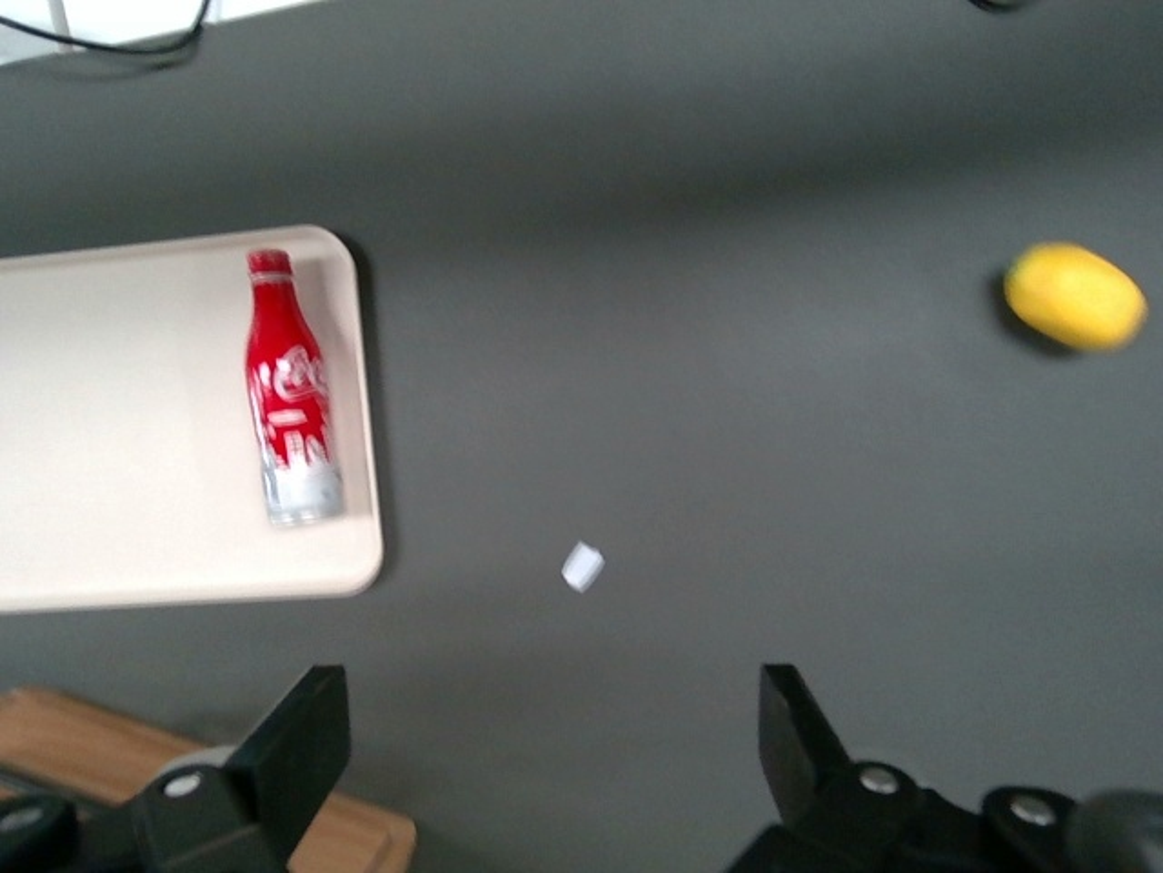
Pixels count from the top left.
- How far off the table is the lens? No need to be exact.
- 0.50m
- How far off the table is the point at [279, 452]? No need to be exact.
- 0.04m
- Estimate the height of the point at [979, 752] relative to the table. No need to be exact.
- 0.00m
